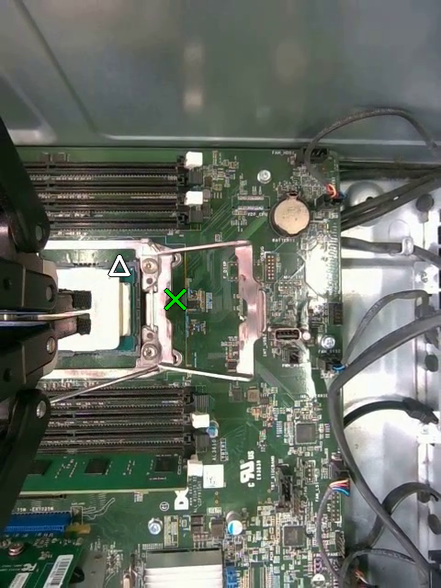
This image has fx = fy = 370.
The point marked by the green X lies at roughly 20.3 centimetres from the camera.
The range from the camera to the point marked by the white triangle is 19.8 centimetres.
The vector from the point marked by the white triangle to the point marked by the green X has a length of 3.6 centimetres.
